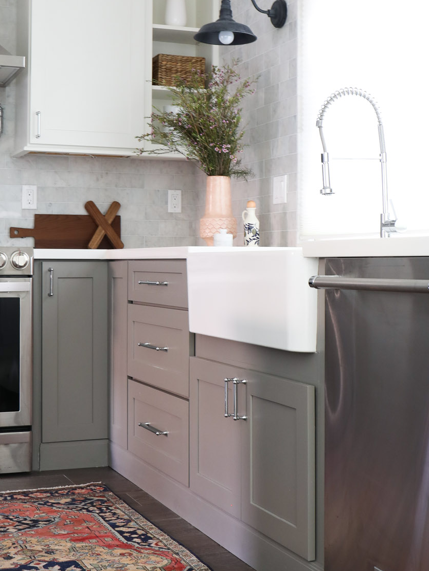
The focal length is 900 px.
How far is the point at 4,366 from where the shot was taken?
380 cm

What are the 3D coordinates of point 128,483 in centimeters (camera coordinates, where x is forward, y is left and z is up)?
(364, 34, -79)

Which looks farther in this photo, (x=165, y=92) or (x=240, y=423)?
(x=165, y=92)

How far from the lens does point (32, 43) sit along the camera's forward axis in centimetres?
401

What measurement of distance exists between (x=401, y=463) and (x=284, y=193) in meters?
1.95

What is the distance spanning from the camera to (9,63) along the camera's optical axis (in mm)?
3876

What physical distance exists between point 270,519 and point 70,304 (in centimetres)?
172

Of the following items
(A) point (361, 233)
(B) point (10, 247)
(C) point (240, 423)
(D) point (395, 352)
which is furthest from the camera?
(B) point (10, 247)

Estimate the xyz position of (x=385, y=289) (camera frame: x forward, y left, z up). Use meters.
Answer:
(1.92, -0.36, -0.01)

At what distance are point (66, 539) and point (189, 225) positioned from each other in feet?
6.82

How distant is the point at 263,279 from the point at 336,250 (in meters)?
0.33

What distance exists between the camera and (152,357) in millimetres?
3395

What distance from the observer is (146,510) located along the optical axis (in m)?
3.24

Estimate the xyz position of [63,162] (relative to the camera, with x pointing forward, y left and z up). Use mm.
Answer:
(4346, 728, 595)

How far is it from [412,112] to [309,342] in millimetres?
1077

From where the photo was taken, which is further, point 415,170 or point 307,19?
point 307,19

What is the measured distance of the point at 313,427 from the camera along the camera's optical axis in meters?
2.26

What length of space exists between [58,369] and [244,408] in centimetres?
146

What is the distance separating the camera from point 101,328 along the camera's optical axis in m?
3.94

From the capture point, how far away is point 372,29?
3.15 metres

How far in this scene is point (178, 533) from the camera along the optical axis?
2953mm

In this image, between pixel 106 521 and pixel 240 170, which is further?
pixel 240 170

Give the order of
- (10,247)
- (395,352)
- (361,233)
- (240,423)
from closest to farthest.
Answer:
(395,352) → (240,423) → (361,233) → (10,247)
